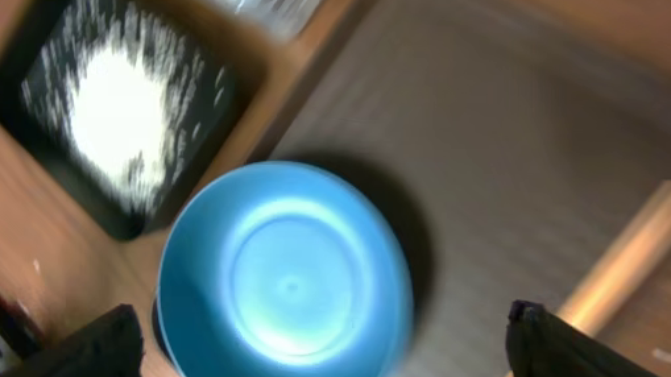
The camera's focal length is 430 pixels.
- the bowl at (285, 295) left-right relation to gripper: left
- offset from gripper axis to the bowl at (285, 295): left: 2.7 centimeters; down: 17.0 centimeters
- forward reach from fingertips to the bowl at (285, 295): 22.4 centimeters
